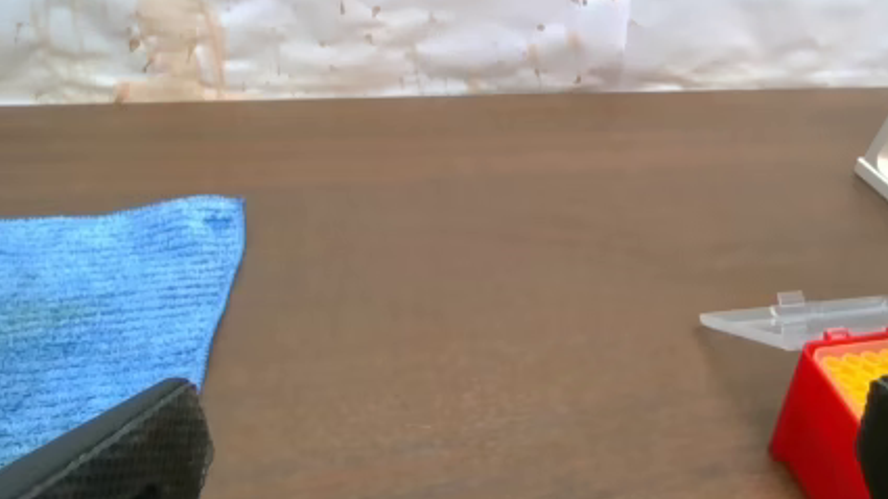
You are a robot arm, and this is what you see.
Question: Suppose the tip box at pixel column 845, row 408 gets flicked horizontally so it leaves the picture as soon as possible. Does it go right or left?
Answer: right

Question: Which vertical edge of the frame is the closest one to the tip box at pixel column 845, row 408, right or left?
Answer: right

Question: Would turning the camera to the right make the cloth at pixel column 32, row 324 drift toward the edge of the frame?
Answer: yes

